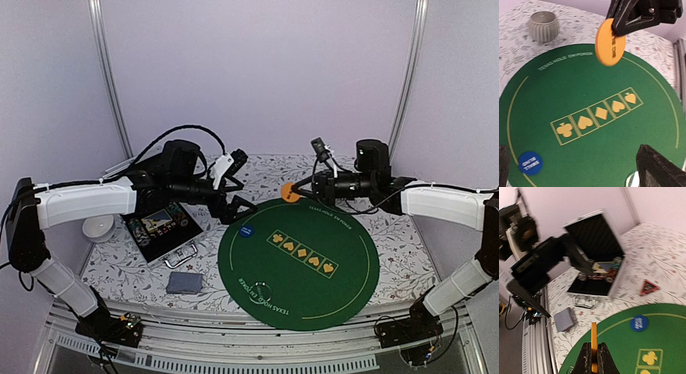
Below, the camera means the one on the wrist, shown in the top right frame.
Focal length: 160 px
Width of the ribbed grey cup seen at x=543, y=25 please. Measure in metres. 0.092
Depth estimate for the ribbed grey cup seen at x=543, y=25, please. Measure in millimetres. 425
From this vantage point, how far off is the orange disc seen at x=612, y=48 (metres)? 0.147
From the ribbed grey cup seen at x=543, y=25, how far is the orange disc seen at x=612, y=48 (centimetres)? 32.4
